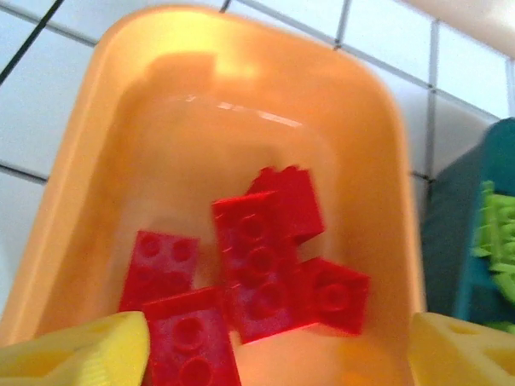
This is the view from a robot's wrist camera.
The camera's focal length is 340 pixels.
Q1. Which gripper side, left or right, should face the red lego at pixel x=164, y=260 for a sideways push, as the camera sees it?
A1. left

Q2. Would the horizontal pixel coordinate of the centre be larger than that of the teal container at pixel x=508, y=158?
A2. no

